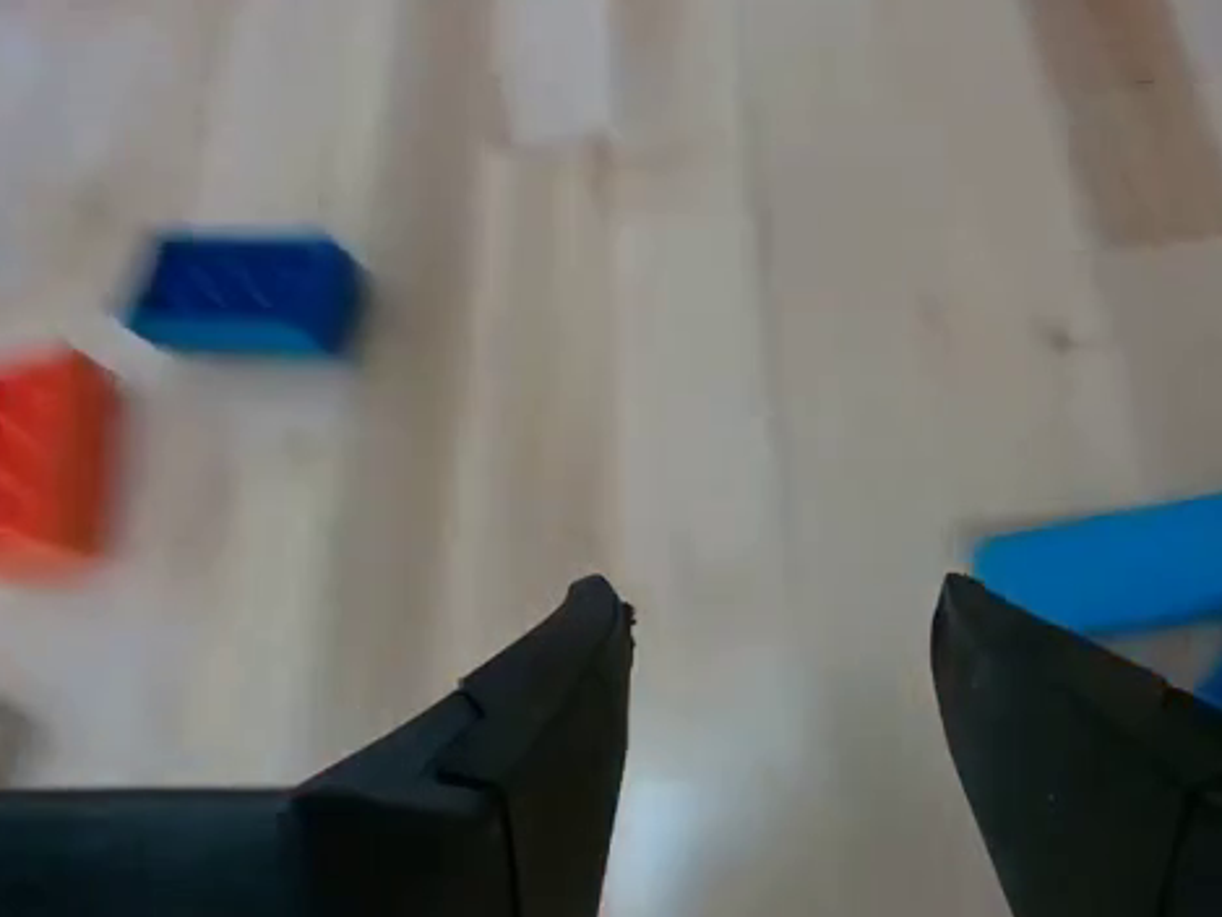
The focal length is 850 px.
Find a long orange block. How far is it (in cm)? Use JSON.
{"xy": [35, 480], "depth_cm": 23.5}
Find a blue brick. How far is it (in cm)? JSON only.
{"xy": [243, 295], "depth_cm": 25.0}
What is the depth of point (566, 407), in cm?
24.0
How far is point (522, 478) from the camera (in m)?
0.234
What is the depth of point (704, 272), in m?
0.250
